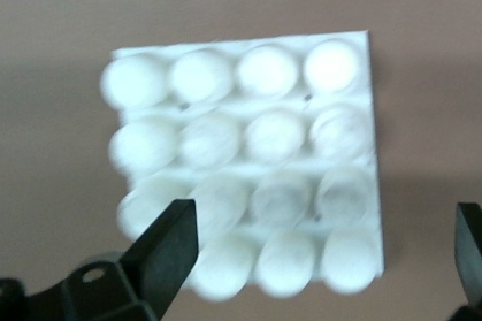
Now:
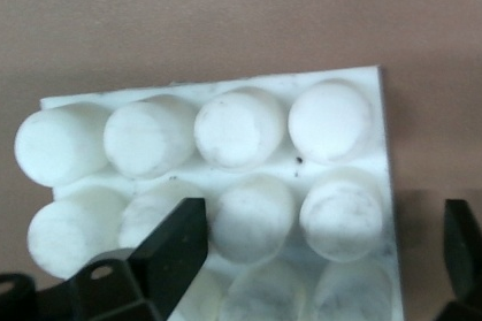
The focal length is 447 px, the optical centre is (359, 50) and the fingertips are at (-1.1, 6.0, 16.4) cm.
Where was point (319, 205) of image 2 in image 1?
[325, 124]
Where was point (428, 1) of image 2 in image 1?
out of view
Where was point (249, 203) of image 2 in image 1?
[274, 123]
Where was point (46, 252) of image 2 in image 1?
[125, 157]
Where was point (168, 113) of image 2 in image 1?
[217, 59]
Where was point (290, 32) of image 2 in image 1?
[303, 6]
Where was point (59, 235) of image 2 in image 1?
[135, 145]
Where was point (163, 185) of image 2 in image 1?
[212, 112]
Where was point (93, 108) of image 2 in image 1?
[158, 56]
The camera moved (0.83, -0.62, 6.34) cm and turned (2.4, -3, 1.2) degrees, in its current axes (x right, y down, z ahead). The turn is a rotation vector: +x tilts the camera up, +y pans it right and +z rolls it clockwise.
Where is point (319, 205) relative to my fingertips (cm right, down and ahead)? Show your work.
In image 1: (325, 124)
Lens distortion: small
Without the rotation = (325, 124) rotated by (-2.4, 3, -1.2) degrees = (350, 144)
Shift in y = 144 - 205 = -61 px
Pixels from centre = 144 - 50 = 94 px
Depth = (focal length · move down - pixels from centre · move ahead) / shift = (447 · (-0.62) - 94 · 6.34) / (-61) = (-277.14 - 595.96) / (-61) = -873.1 / (-61) = 14.3 cm
Right of the camera = (x - centre x) · depth / focal length = (319 - 359) · 14.3 / 447 = -1.3 cm
Down from the camera = (y - centre y) · depth / focal length = (205 - 50) · 14.3 / 447 = 5.0 cm
From the fingertips = (right, down, depth) - fingertips = (-1.3, 5.0, 14.3) - (-1.1, 6.0, 16.4) = (-0.2, -1.0, -2.1) cm
Would the fingertips close on that exact spot? maybe
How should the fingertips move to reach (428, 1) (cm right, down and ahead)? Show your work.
In image 1: out of view, so can't triangulate
Estimated depth ≈ 15.9 cm
Right of the camera = (x - centre x) · depth / focal length = (428 - 359) · 15.9 / 447 = 2.5 cm
Down from the camera = (y - centre y) · depth / focal length = (1 - 50) · 15.9 / 447 = -1.7 cm
From the fingertips = (right, down, depth) - fingertips = (2.5, -1.7, 15.9) - (-1.1, 6.0, 16.4) = (3.6, -7.7, -0.5) cm
Would the fingertips close on that exact spot? no
